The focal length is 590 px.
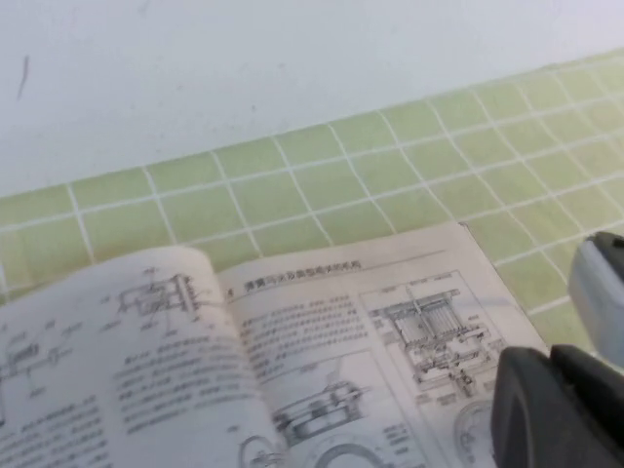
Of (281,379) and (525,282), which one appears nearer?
(281,379)

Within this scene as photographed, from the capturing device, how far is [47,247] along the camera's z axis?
369mm

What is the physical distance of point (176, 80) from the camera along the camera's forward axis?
0.365 m

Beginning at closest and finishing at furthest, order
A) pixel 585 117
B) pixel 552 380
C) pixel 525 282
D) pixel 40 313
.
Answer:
pixel 552 380 < pixel 40 313 < pixel 525 282 < pixel 585 117

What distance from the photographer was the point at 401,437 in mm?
314

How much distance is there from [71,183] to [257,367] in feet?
0.607

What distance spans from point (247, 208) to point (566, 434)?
0.359 metres

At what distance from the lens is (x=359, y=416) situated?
316mm

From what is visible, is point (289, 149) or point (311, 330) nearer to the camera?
point (311, 330)

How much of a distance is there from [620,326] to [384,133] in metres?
0.339

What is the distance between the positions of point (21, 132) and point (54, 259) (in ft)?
0.256

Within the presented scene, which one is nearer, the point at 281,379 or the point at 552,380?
the point at 552,380

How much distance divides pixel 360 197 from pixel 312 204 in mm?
41

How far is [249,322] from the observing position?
34.5cm

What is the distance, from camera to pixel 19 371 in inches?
11.58

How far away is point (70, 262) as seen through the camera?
0.365 metres

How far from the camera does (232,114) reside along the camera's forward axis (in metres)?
0.411

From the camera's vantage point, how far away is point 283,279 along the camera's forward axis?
372 millimetres

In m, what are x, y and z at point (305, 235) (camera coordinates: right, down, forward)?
(-0.002, -0.005, 0.417)

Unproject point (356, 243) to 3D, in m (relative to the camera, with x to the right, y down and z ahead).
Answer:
(0.034, 0.001, 0.416)

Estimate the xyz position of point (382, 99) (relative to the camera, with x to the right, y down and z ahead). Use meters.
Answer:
(0.060, -0.114, 0.475)

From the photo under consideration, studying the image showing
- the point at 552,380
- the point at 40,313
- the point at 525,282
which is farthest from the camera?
the point at 525,282

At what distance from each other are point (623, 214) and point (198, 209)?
0.350 metres
